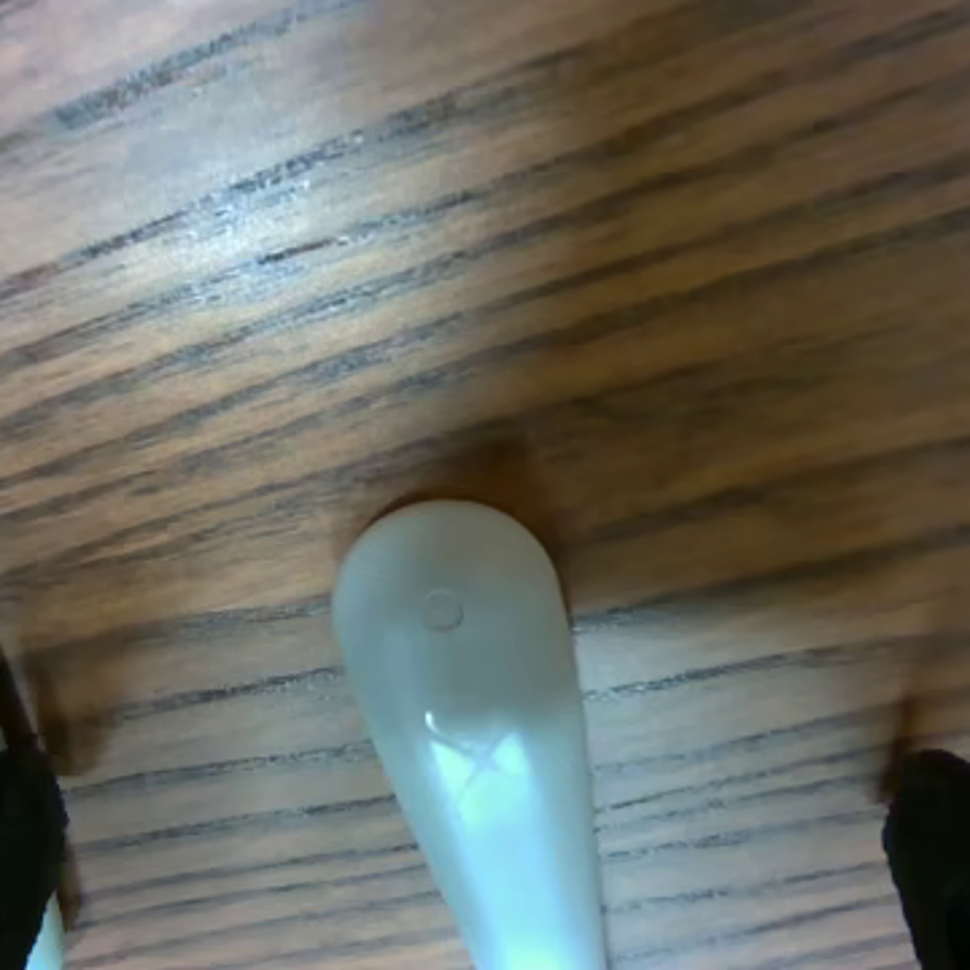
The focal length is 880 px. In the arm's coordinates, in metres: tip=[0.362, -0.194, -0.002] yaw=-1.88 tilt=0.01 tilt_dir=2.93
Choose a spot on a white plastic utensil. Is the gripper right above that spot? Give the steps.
White plastic utensil: at (448, 604)
Where the gripper would land: (459, 802)
Offset right in the picture ≈ -0.001 m
Offset up in the picture ≈ 0.026 m
Picture right, in the arm's axes = (cos(yaw), sin(yaw)) = (cos(-1.88), sin(-1.88)) = (-0.304, -0.953)
Picture up, in the arm's axes = (-sin(yaw), cos(yaw)) = (0.953, -0.304)
Move = offset right · picture right + offset up · picture up = -0.001 · (-0.304, -0.953) + 0.026 · (0.953, -0.304) = (0.025, -0.007) m
Target = tip + move = (0.362, -0.194) + (0.025, -0.007) = (0.387, -0.201) m
Length of the move = √(0.025² + (-0.007)²) = 0.026 m
Lined up (within 0.02 m)? 0.026 ≥ 0.02, so no
